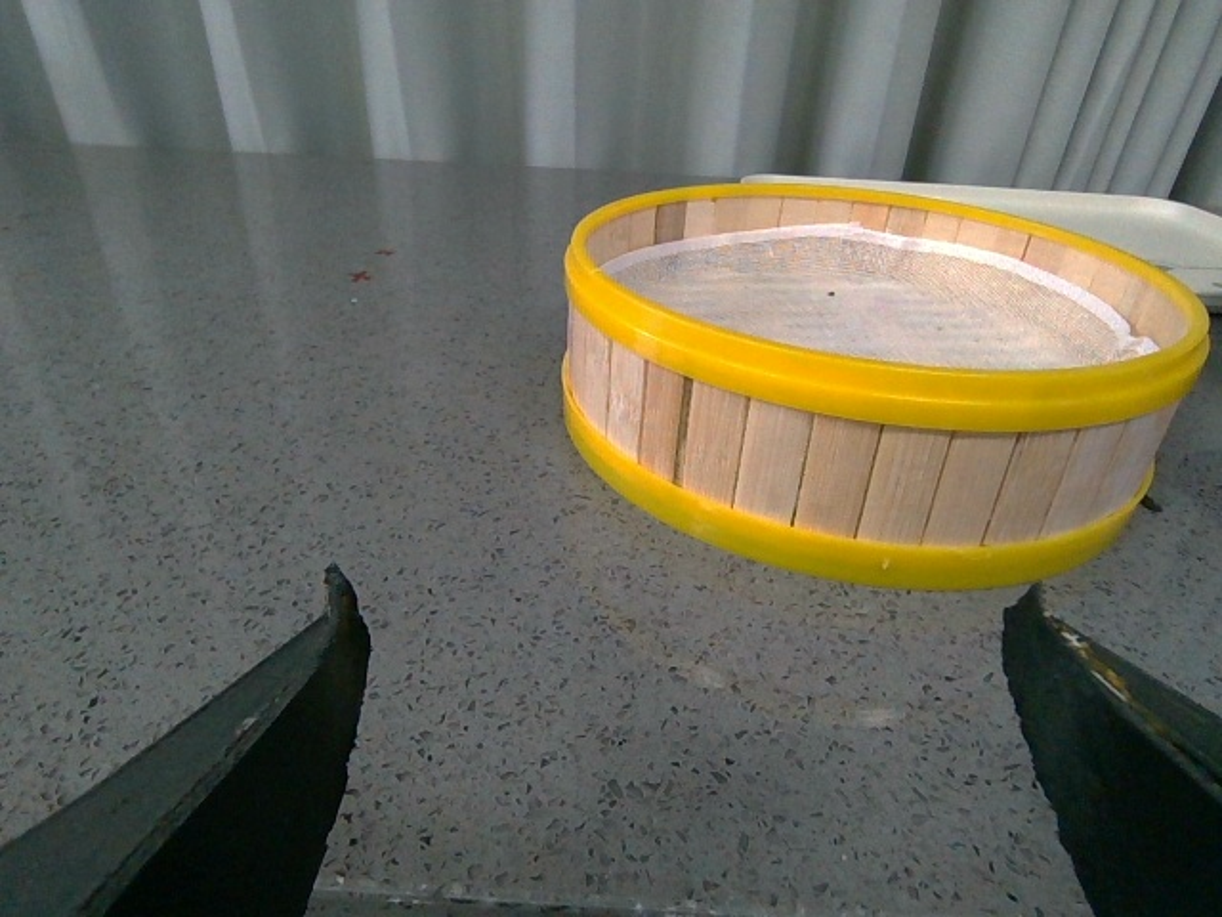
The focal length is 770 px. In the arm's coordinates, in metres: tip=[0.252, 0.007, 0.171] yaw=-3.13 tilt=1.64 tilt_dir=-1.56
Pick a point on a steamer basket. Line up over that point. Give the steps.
Steamer basket: at (821, 463)
Going straight down, the gripper lands: below the image
Error right in the image ≈ 0.048 m
Error up in the image ≈ 0.102 m
Image right, in the arm's axes = (cos(yaw), sin(yaw)) = (cos(-3.13), sin(-3.13)) = (-1.000, -0.012)
Image up, in the arm's axes = (-sin(yaw), cos(yaw)) = (0.012, -1.000)
Move = error right * image right + error up * image up = 0.048 * (-1.000, -0.012) + 0.102 * (0.012, -1.000) = (-0.047, -0.103) m
Goal = tip + move = (0.252, 0.007) + (-0.047, -0.103) = (0.205, -0.096) m
Distance to move = sqrt((-0.047)^2 + (-0.103)^2) = 0.113 m
Lined up before the move (within 0.02 m)? 0.113 >= 0.02, so no
